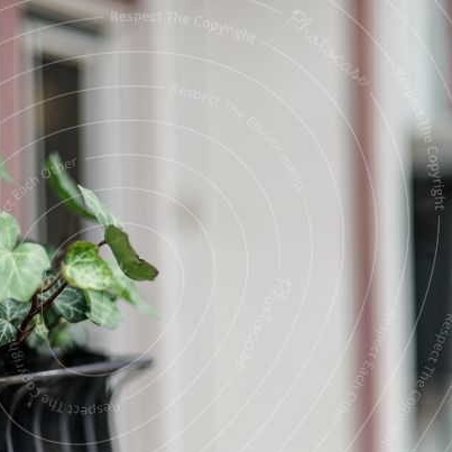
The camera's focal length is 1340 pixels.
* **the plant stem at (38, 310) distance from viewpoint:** 91.0 cm
